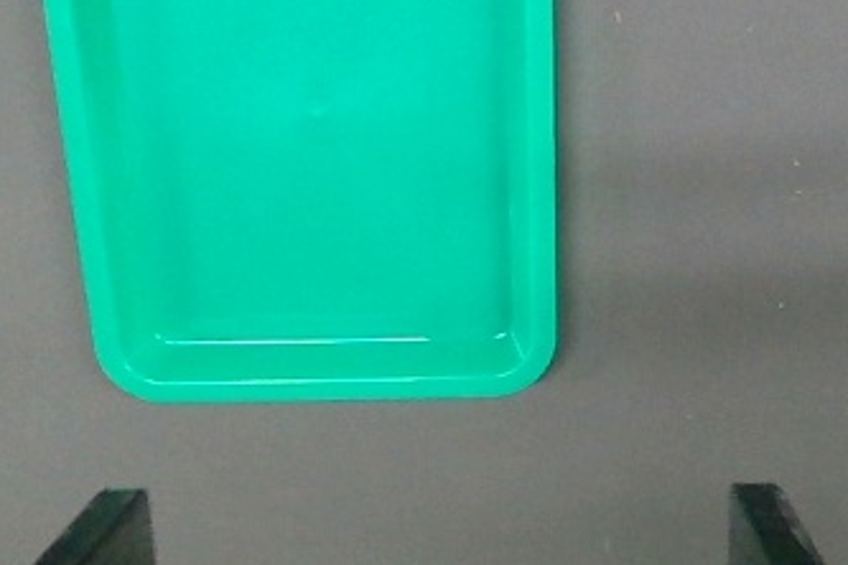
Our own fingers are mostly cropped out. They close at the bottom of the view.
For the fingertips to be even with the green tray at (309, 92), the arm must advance 15 inches.
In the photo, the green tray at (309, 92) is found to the left of the gripper.
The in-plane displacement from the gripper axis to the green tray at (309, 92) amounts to 4 inches to the left and 3 inches up.
